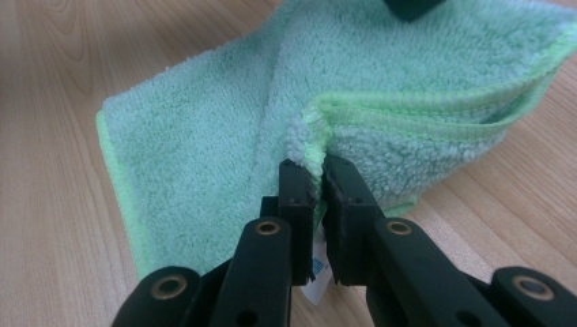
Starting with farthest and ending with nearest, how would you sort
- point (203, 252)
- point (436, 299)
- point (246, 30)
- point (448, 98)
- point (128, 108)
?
point (246, 30)
point (128, 108)
point (203, 252)
point (448, 98)
point (436, 299)

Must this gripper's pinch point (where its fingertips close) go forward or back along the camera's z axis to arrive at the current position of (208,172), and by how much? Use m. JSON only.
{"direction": "forward", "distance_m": 0.018}

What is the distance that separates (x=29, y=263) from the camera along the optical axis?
137 millimetres

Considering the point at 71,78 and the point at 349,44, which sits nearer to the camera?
the point at 349,44

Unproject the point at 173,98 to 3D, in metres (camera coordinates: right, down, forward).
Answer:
(-0.060, -0.035, 0.156)

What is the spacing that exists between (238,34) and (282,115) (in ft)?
0.339

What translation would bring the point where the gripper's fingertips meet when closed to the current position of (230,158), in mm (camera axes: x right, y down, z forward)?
(-34, -11, 17)

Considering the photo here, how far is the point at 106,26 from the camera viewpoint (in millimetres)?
222

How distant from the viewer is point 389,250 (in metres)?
0.060

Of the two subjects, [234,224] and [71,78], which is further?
[71,78]

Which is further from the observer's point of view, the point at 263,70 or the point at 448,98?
the point at 263,70

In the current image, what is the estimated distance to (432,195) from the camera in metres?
0.118

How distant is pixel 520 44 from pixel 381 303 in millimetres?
87

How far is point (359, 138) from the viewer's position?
0.303 ft

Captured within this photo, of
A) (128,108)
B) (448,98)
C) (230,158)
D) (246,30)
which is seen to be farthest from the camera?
(246,30)

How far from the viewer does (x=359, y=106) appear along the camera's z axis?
9.2 cm

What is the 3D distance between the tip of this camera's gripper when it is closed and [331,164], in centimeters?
2.3

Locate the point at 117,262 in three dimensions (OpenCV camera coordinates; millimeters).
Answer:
(-75, 43, 130)

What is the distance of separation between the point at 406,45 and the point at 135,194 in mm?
128

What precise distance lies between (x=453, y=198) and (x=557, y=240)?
0.115ft

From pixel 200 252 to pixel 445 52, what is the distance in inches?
4.36

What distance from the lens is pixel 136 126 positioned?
15.0 centimetres

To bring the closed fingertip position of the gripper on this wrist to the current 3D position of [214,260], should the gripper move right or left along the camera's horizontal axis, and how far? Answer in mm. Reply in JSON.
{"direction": "left", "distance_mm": 35}

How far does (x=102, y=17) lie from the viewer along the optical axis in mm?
229

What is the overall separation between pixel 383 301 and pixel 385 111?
54 millimetres

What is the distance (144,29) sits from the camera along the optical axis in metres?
0.211

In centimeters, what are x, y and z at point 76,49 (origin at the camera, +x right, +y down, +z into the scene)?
(-15.4, -8.4, 21.4)
